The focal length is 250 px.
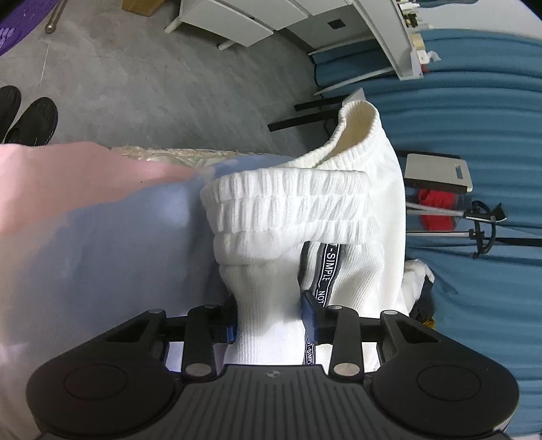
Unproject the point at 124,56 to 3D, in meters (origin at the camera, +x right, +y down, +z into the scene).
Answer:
(-0.513, -0.606, 0.604)

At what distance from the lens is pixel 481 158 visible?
3.648 feet

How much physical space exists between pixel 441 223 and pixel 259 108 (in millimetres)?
1218

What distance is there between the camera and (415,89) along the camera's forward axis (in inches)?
49.96

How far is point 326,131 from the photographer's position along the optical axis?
5.610 ft

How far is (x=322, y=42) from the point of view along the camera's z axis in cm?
138.9

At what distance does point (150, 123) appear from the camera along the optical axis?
736mm

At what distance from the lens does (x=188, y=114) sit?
0.852 metres

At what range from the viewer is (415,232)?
4.151ft

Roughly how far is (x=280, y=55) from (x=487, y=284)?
1.930m

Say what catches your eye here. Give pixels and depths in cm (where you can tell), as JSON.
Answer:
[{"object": "white trousers", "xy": [305, 217]}, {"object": "ribbed waistband", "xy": [291, 200]}, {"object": "grey floor", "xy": [136, 81], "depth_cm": 66.3}]

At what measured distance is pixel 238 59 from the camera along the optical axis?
1.031 metres

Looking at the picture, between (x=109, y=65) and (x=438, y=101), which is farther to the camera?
(x=438, y=101)

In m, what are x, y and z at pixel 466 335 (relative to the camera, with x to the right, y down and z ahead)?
(1.302, 0.698, 1.239)

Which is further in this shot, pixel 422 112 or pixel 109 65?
pixel 422 112

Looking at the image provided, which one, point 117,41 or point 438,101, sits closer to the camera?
point 117,41

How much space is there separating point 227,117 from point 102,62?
59.3 cm

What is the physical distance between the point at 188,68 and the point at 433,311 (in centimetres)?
176.4
